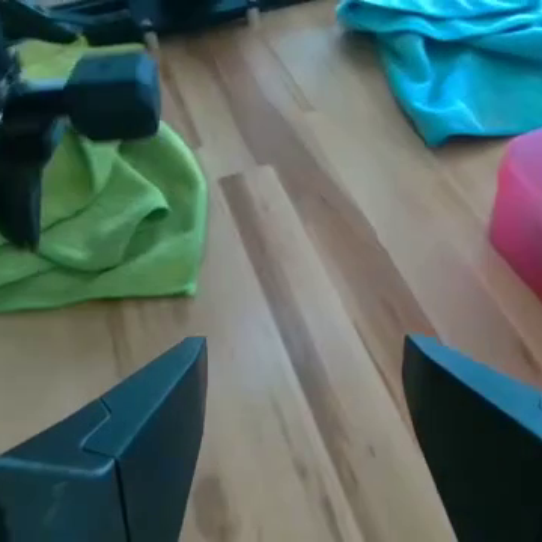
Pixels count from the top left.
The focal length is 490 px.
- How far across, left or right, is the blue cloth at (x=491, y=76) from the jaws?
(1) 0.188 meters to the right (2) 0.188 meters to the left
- (1)
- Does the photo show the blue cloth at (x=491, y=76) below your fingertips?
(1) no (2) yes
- (1)
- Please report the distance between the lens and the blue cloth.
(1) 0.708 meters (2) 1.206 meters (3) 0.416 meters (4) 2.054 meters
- (3)
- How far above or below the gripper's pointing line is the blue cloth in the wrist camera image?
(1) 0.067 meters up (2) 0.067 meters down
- (1)
